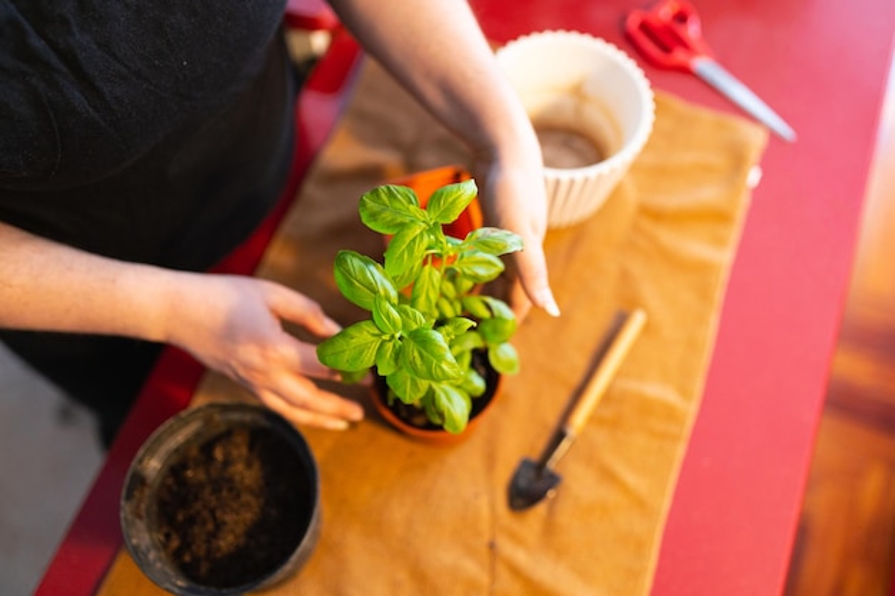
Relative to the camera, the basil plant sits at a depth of 68.6 cm.
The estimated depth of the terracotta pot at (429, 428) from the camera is 82.8 cm.
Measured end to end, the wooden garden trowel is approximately 21.2 cm.
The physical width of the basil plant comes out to 16.2 cm.
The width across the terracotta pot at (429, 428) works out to 9.9 cm.
